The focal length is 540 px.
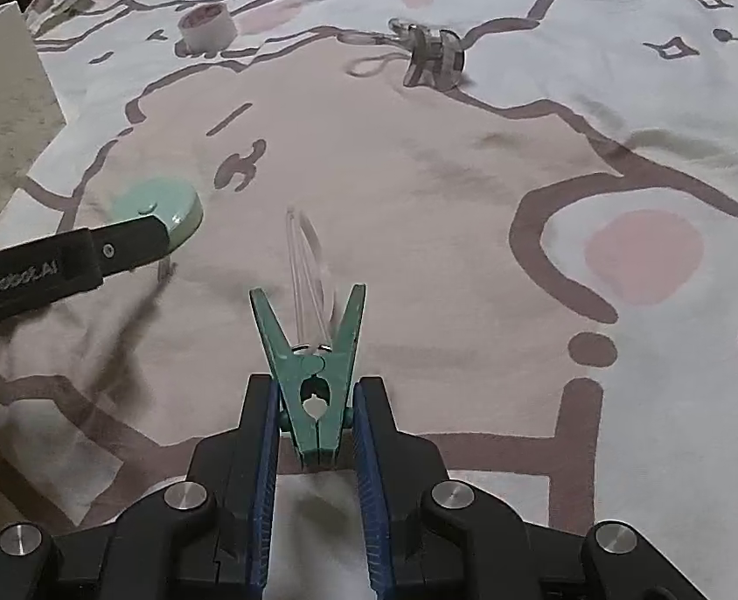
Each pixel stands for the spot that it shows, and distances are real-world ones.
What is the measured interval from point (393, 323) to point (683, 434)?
0.097 m

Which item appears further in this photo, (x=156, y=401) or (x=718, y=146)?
(x=718, y=146)

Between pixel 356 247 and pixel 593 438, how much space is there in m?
0.109

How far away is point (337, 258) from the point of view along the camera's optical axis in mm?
199

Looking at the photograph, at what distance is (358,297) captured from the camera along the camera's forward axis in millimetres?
145

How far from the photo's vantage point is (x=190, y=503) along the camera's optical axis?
0.247 feet

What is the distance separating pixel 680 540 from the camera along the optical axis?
11.1 cm

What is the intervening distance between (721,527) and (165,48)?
48.9 cm

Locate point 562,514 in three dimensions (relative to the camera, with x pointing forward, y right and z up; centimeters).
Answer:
(12.4, 5.0, -5.5)

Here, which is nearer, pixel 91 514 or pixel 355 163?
pixel 91 514

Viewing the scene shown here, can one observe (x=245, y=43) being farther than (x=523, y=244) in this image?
Yes

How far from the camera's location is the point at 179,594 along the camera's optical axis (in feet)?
0.209

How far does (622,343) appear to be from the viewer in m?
0.152

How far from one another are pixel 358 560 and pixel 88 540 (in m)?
0.076

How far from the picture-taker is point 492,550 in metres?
0.069

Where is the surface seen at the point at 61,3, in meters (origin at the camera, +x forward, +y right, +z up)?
(0.519, -0.378, 0.366)

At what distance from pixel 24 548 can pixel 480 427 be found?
116mm

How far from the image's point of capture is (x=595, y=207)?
7.51 inches

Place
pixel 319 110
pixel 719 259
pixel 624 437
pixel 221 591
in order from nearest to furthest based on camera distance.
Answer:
pixel 221 591
pixel 624 437
pixel 719 259
pixel 319 110

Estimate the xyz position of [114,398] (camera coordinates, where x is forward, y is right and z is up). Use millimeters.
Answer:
(176, -90, -37)

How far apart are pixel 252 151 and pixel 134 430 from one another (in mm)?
155

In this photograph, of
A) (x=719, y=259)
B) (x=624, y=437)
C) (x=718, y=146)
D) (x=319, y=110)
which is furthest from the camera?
(x=319, y=110)

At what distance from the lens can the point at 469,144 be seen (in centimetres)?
22.7
